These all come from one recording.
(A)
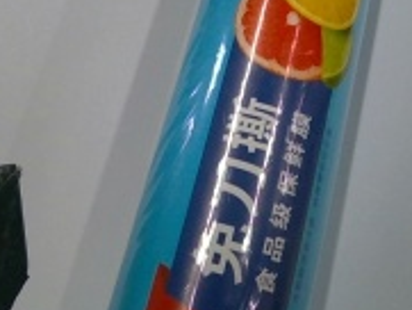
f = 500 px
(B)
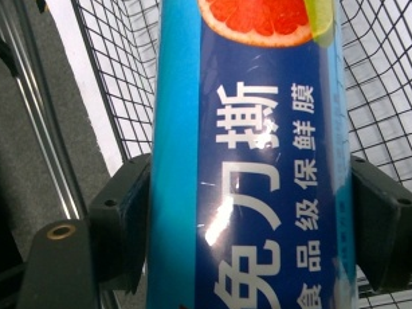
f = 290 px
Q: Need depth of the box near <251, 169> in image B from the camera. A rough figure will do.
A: around 0.06m
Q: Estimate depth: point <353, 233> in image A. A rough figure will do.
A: around 0.18m
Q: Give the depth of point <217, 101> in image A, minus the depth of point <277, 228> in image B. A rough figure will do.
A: 0.08m
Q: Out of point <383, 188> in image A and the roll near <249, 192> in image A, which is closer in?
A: the roll near <249, 192> in image A
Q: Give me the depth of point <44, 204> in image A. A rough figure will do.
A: around 0.20m
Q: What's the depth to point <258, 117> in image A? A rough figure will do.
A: around 0.14m
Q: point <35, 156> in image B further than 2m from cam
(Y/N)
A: N
